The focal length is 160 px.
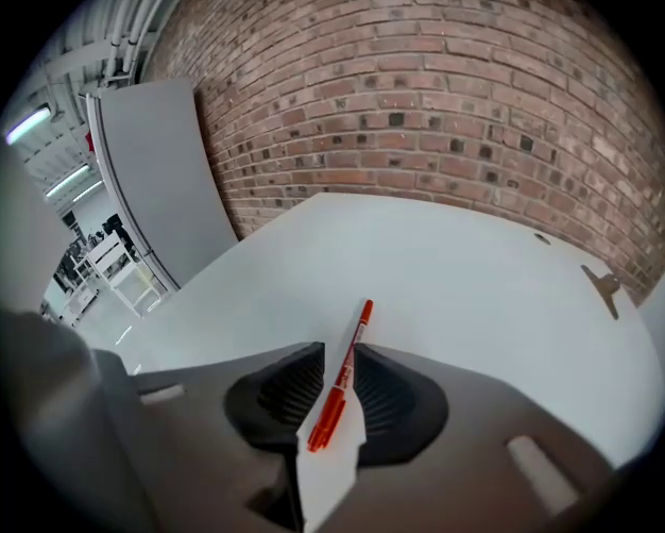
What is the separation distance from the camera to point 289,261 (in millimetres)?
279

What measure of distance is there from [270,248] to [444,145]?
0.529 metres

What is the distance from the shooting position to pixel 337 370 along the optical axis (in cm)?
14.6

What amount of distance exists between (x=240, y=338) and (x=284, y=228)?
0.876 ft

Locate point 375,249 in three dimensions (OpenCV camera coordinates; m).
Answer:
(0.078, -0.031, 0.282)

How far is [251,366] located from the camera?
0.211 ft

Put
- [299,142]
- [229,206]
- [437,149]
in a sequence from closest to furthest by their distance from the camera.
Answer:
[437,149], [299,142], [229,206]

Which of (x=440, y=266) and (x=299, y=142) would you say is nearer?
(x=440, y=266)

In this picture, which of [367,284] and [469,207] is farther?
[469,207]

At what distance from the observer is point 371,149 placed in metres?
0.427

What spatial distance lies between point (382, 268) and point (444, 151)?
0.411 m

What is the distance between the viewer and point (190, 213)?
0.706m

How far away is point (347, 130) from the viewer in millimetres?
416

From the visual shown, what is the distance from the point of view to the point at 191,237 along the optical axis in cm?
74.8

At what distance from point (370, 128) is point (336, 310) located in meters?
0.518

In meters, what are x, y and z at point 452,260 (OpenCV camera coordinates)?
(0.208, -0.011, 0.240)

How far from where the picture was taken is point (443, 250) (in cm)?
26.0

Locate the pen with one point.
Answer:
[345, 365]
